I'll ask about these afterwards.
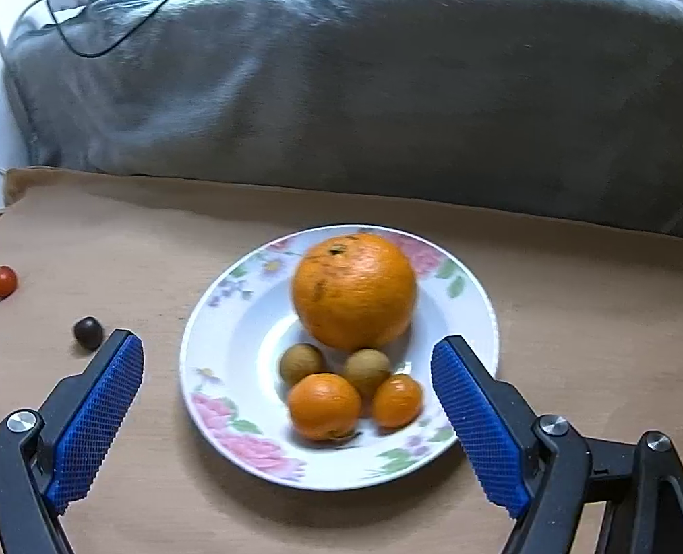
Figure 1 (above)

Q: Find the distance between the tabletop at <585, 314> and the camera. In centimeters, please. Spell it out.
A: Twenty-four centimetres.
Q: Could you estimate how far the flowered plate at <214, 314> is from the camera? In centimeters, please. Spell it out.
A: Twenty-five centimetres.
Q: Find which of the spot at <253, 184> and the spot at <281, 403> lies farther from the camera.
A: The spot at <253, 184>.
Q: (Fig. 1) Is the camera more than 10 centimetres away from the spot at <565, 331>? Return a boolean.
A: True
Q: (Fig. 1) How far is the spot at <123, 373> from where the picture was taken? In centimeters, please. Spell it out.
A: Ten centimetres.
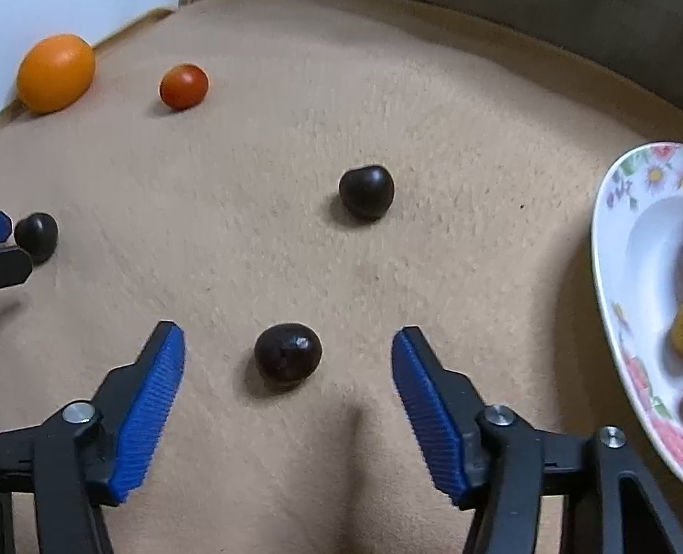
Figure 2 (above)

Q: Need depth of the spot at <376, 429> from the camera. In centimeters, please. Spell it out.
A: Fourteen centimetres.
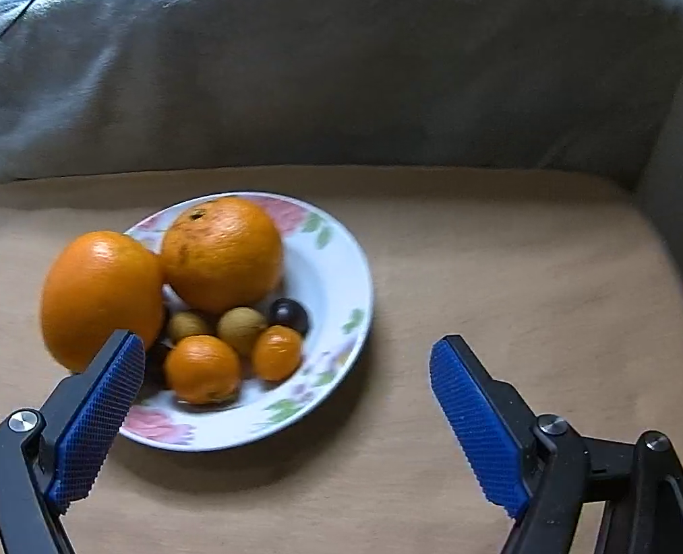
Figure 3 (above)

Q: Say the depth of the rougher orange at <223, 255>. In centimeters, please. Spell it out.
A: Twenty-one centimetres.
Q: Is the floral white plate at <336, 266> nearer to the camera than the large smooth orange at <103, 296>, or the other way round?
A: The large smooth orange.
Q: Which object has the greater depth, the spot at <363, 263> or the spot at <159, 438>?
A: The spot at <363, 263>.
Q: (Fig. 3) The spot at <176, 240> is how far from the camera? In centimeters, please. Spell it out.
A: Twenty-two centimetres.
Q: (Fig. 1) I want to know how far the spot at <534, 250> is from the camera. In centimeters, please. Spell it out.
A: Twenty-eight centimetres.
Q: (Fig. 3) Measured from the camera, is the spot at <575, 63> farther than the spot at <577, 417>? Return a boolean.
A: True
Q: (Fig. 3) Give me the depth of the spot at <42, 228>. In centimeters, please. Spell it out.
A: Thirty centimetres.
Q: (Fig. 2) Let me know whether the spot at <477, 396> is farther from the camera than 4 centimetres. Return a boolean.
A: True
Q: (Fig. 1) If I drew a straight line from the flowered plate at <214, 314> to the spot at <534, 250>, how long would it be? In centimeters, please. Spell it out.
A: Twenty-three centimetres.
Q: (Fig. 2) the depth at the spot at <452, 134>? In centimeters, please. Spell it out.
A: Twenty-one centimetres.
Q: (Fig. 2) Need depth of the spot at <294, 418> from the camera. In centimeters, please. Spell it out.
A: Fourteen centimetres.
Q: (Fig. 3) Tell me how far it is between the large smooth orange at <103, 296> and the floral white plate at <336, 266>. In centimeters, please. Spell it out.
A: Thirteen centimetres.
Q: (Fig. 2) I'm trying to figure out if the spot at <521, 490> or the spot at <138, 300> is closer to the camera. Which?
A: The spot at <521, 490>.
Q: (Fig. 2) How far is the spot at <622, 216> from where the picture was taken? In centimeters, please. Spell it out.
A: Fifteen centimetres.
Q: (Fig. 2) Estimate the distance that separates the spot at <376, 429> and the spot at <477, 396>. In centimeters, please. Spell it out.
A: Six centimetres.
